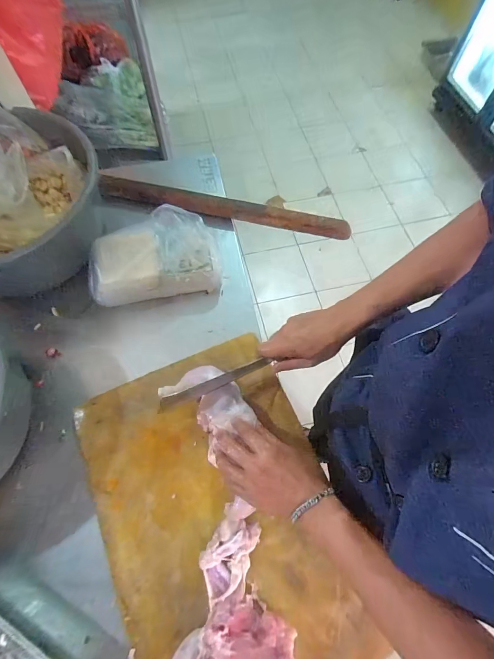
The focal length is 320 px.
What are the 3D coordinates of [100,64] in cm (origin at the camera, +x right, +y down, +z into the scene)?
(-51.3, -92.9, 112.9)

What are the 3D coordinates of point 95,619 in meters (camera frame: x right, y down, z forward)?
(-0.203, 0.389, 0.432)

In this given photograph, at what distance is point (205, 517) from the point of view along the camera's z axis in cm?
48.0

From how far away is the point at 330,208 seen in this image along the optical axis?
1912 mm

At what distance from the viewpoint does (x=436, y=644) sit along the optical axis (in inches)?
11.31

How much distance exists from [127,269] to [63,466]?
0.333 meters

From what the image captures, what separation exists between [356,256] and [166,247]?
1.448 metres

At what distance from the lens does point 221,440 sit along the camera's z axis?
45.8 centimetres

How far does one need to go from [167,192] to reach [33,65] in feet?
1.325

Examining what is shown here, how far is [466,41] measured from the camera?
1.814 metres

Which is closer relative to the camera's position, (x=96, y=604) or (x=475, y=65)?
(x=96, y=604)

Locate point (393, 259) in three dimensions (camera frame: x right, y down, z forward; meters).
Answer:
(0.818, -0.392, 1.794)

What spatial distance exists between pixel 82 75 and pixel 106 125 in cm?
18.9

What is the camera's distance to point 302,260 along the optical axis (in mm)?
1752

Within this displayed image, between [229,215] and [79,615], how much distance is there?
0.706 metres

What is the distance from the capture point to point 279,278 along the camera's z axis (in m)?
1.625

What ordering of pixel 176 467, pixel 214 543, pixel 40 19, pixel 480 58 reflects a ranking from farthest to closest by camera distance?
pixel 480 58, pixel 40 19, pixel 176 467, pixel 214 543

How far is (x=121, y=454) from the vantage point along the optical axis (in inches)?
19.10

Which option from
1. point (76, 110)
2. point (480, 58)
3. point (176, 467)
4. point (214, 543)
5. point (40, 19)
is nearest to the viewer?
point (214, 543)

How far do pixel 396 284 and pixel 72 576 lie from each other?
601mm

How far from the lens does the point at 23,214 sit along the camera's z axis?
24.24 inches

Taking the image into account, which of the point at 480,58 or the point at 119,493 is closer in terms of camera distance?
the point at 119,493

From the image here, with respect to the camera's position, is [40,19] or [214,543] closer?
[214,543]
